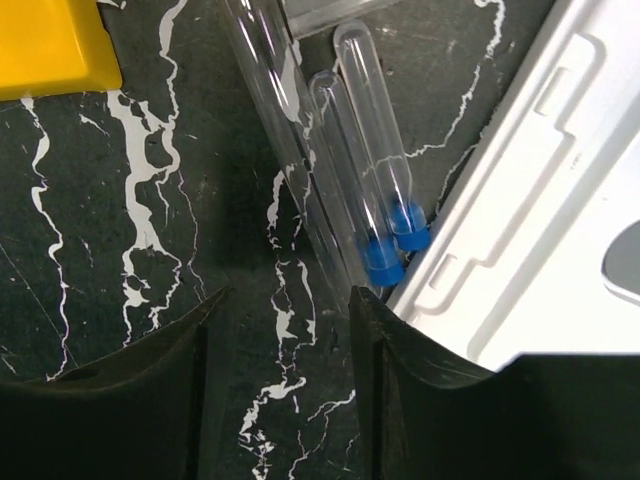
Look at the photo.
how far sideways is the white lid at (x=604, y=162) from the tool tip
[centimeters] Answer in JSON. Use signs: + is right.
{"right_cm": 11.1}
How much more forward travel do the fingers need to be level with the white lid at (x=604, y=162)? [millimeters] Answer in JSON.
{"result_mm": 37}
